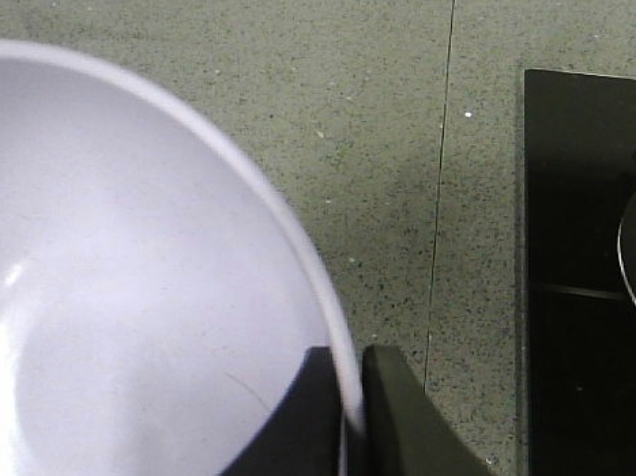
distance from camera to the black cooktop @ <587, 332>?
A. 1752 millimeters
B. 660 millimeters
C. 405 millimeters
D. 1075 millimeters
C
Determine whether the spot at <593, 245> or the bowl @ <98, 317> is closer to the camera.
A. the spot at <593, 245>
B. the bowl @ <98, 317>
B
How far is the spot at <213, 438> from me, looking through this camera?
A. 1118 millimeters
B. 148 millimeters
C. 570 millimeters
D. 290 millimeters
B
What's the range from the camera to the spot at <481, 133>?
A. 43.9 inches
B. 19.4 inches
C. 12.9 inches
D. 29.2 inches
B
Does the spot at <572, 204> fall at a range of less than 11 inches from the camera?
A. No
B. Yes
A
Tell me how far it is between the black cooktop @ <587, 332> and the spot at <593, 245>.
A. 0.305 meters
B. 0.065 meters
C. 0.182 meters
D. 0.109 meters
B
